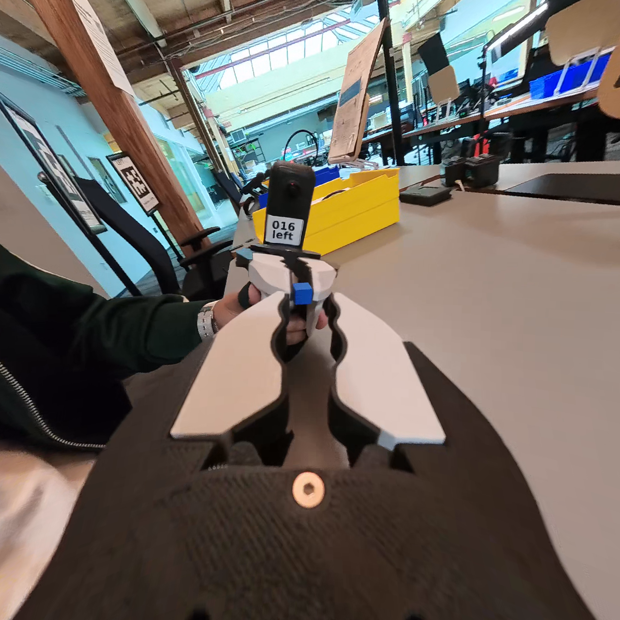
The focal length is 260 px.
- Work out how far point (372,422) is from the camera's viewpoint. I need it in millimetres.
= 67
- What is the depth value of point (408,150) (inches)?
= 152.0
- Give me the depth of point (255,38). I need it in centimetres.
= 463.2
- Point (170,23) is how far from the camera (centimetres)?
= 437.7
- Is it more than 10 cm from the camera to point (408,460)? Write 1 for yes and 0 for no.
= 0
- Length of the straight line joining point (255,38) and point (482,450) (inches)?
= 266.0
